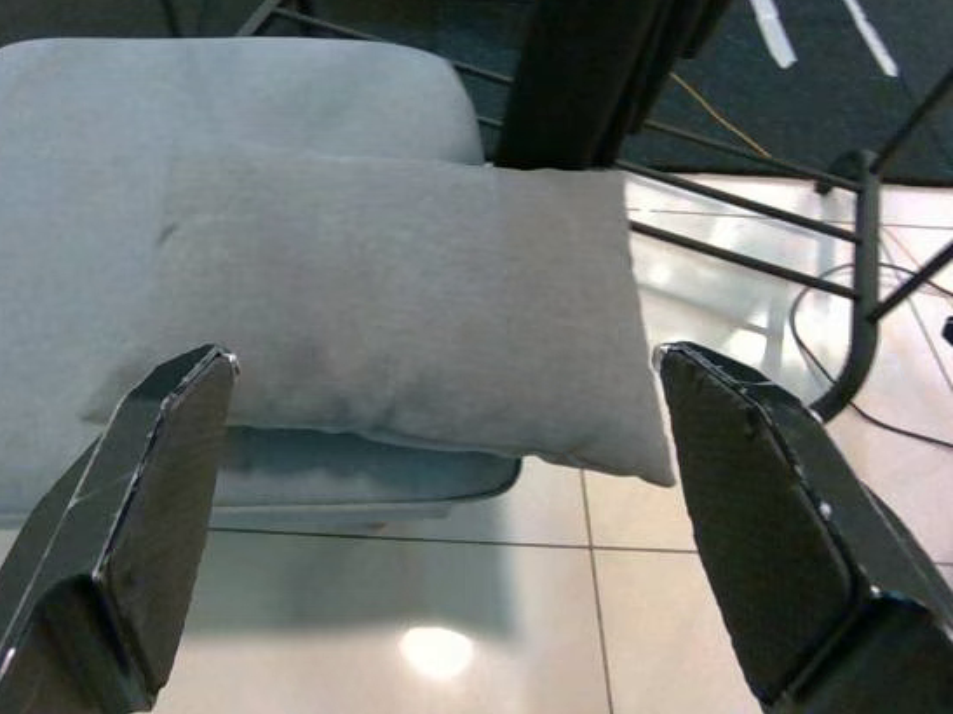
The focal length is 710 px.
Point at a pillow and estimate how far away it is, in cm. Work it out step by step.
Position in the image: (396, 317)
Opposite edges: (155, 273), (641, 328)
Apparent size = √((641 - 155)² + (328 - 273)²) = 489 px
Real size ≈ 36.9 cm
Distance = focal length × real size / apparent size = 710 × 36.9 / 489 = 53.6 cm
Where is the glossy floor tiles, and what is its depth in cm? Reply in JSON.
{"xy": [431, 646], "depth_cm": 80.7}
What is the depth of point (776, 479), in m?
0.080
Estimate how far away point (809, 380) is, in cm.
103.6
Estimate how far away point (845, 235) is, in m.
1.011
